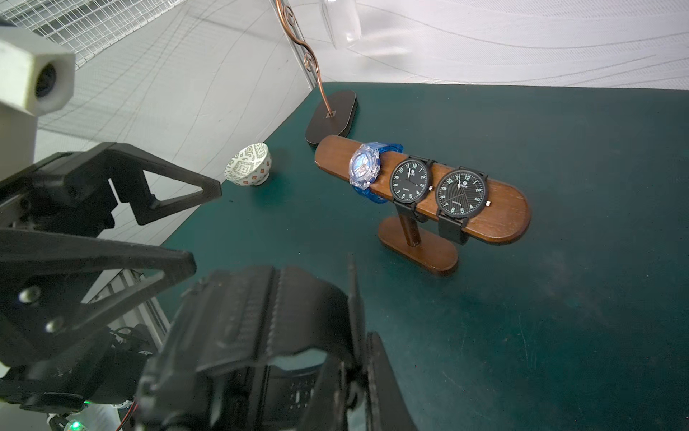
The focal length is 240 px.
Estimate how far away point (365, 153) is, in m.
0.251
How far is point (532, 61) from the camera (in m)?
0.467
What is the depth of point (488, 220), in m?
0.190
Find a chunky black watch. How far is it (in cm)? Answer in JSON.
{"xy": [410, 178], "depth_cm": 22.6}
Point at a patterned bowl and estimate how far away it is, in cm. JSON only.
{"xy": [254, 172], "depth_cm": 54.3}
